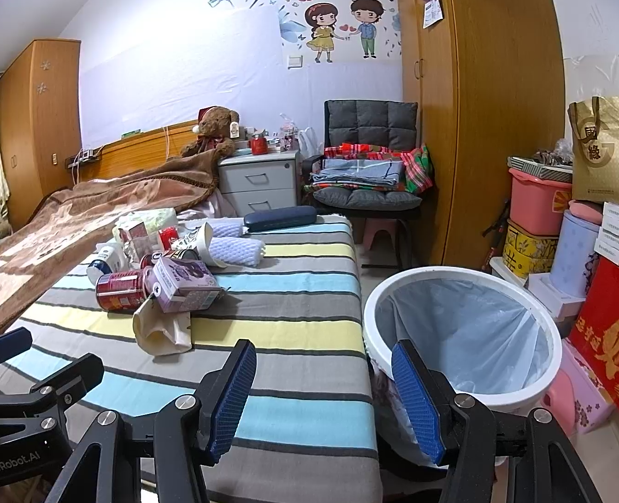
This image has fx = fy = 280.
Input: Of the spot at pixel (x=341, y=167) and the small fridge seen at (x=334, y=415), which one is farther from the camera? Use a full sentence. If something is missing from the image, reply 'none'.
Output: none
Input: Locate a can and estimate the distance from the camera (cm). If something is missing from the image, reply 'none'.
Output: (x=120, y=291), 30 centimetres
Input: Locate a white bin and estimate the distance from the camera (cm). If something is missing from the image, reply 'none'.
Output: (x=464, y=334), 36 centimetres
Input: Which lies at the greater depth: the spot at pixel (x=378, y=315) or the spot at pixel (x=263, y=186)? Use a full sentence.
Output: Of the spot at pixel (x=378, y=315) and the spot at pixel (x=263, y=186), the one farther from the camera is the spot at pixel (x=263, y=186).
